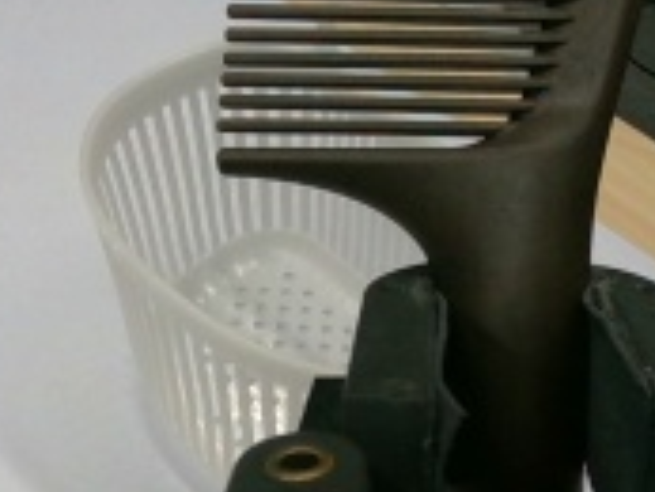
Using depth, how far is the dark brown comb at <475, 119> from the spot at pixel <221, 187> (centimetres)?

21.9 cm

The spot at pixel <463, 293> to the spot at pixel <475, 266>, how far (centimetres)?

0.3 cm

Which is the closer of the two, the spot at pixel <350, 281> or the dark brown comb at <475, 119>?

The dark brown comb at <475, 119>

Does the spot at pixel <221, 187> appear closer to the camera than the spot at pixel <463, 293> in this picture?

No

